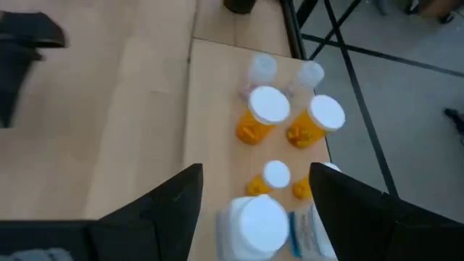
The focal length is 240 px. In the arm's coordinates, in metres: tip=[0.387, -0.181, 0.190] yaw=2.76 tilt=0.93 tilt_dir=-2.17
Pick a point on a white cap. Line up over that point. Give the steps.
White cap: pixel (255, 217)
Spot straight below the gripper: (195, 232)
Offset right in the image ≈ 0.026 m
Offset up in the image ≈ -0.007 m, ignoring height (the point only appears above the landing spot because of the viewpoint)
Image right, in the arm's axes = (cos(yaw), sin(yaw)) = (cos(2.76), sin(2.76)) = (-0.928, 0.372)
Image up, in the arm's axes = (-sin(yaw), cos(yaw)) = (-0.372, -0.928)
Move = offset right × image right + offset up × image up = 0.026 × (-0.928, 0.372) + (-0.007) × (-0.372, -0.928) = (-0.022, 0.016) m
New position = tip + move = (0.387, -0.181) + (-0.022, 0.016) = (0.365, -0.165) m
Length of the move = √((-0.022)² + 0.016²) = 0.027 m
Lined up already (within 0.02 m)? 0.027 ≥ 0.02, so no
